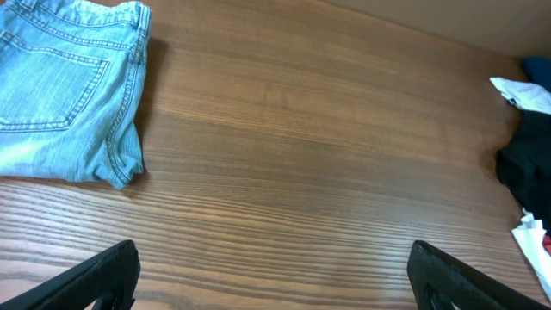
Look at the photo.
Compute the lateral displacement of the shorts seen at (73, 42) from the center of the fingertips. 27.8 cm left, more or less.
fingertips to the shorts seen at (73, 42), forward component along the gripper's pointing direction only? About 33.7 cm, forward only.
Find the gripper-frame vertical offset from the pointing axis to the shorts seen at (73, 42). It's 4.5 cm up in the gripper's frame.
